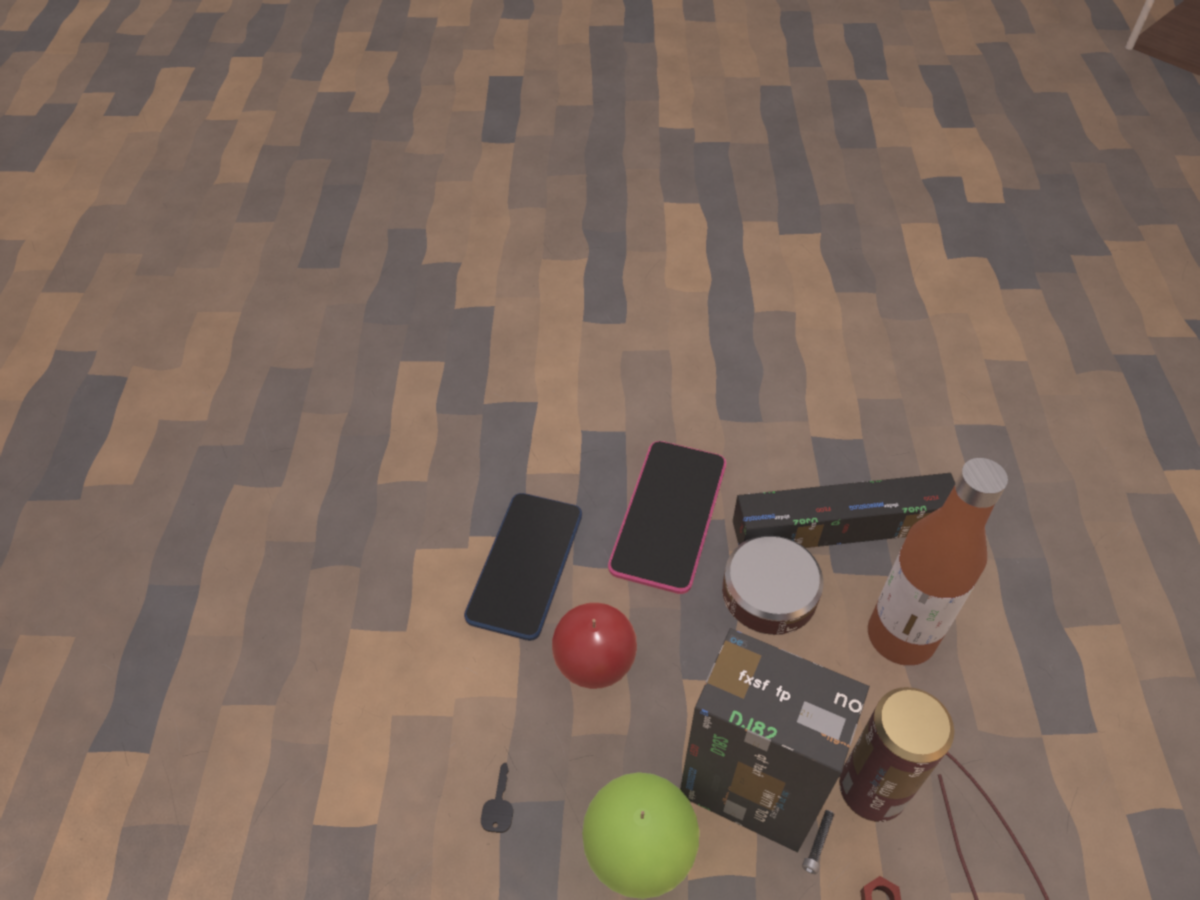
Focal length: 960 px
The straight-line distance between the box seen at <841, 510> and the bolt seen at <818, 844> is 0.285 m.
From the look of it, the can seen at <772, 585> is 0.824 m from the camera.
The distance from the camera to the box seen at <841, 510> is 0.861 m.
Comparing the bolt seen at <818, 844> and the surface at <365, 219>, the more distant object is the surface at <365, 219>.
